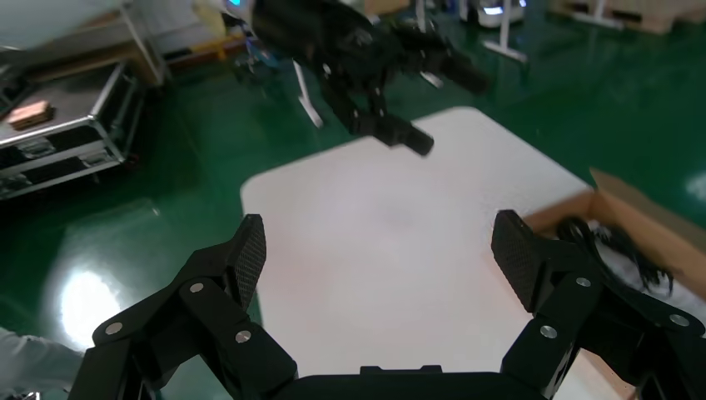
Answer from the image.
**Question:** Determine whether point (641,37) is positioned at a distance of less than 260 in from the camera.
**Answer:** Yes.

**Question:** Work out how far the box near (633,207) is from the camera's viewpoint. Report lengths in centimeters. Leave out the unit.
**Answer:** 51.0

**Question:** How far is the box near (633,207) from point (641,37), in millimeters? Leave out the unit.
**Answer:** 3161

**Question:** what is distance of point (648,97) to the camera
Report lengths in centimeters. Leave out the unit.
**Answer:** 212.3

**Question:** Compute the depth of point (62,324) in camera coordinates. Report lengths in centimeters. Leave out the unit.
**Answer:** 154.0

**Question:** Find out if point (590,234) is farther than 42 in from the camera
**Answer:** No.

